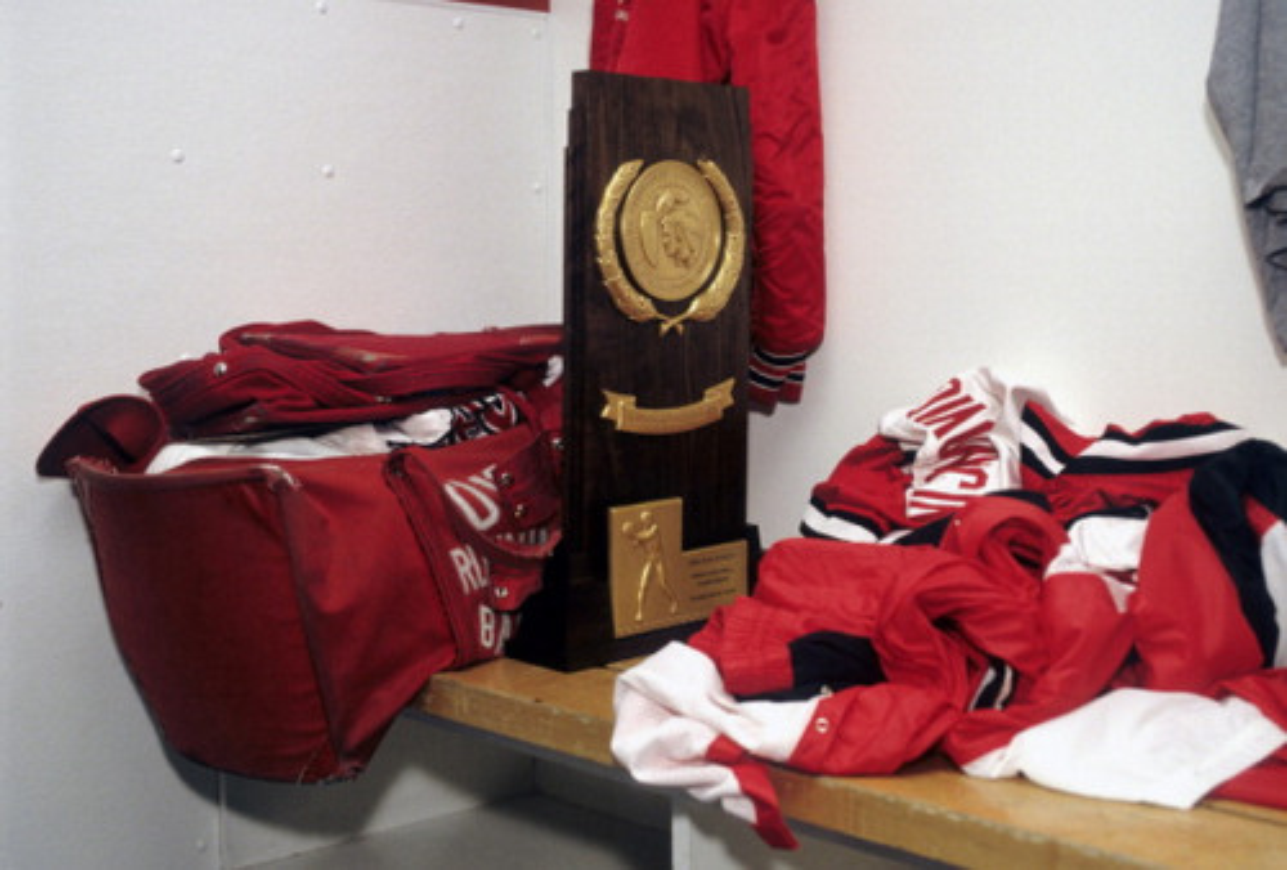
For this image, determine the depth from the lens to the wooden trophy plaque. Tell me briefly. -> It's roughly 2.01 meters from the lens.
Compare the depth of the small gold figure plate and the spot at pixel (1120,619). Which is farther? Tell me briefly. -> The small gold figure plate sits farther back.
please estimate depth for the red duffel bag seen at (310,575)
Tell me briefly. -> Around 1.87 meters.
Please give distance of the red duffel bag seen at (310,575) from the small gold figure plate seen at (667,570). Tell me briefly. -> They're about 0.36 meters apart.
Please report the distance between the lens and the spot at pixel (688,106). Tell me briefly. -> I'd estimate 2.03 meters.
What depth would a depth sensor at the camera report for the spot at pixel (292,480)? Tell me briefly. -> Approximately 1.86 meters.
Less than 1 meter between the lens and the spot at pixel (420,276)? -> No.
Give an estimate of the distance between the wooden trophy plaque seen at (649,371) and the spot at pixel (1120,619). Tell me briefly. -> Around 0.52 meters, point to point.
